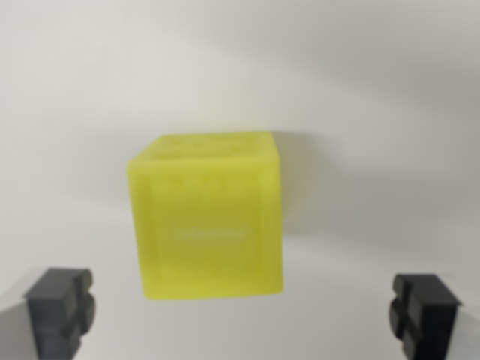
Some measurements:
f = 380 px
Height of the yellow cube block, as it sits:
5.2 cm
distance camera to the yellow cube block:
13.9 cm
